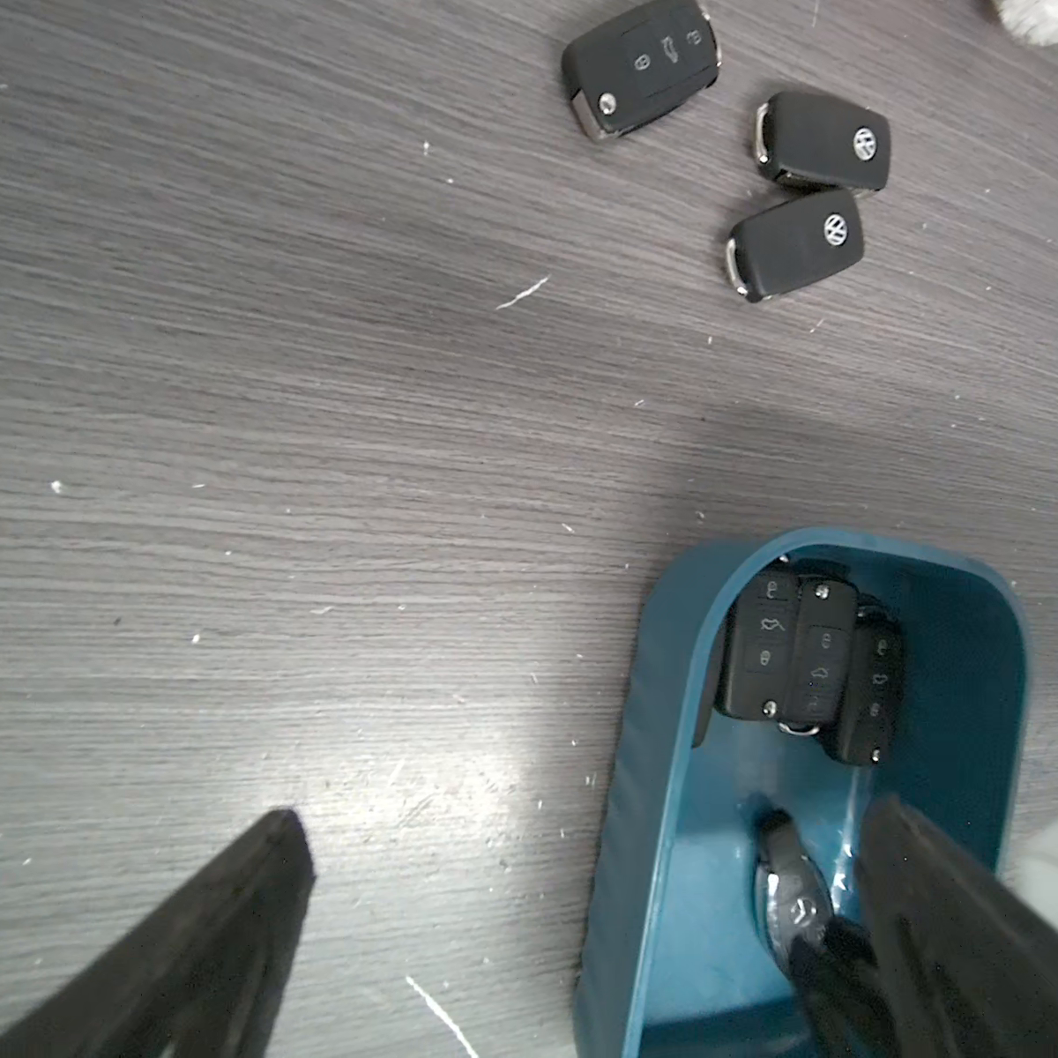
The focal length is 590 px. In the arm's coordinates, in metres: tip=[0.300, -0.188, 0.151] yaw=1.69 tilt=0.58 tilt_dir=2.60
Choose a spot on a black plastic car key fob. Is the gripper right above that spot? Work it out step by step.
Black plastic car key fob: pixel (818, 141)
Spot straight below the gripper: (439, 649)
Gap right in the picture ≈ 0.156 m
Gap up in the picture ≈ 0.193 m
Picture right, in the arm's axes = (cos(yaw), sin(yaw)) = (cos(1.69), sin(1.69)) = (-0.119, 0.993)
Picture up, in the arm's axes = (-sin(yaw), cos(yaw)) = (-0.993, -0.119)
Move = gap right × picture right + gap up × picture up = 0.156 × (-0.119, 0.993) + 0.193 × (-0.993, -0.119) = (-0.210, 0.132) m
New position = tip + move = (0.300, -0.188) + (-0.210, 0.132) = (0.090, -0.056) m
Length of the move = √((-0.210)² + 0.132²) = 0.248 m
Lined up (within 0.02 m)? 0.248 ≥ 0.02, so no
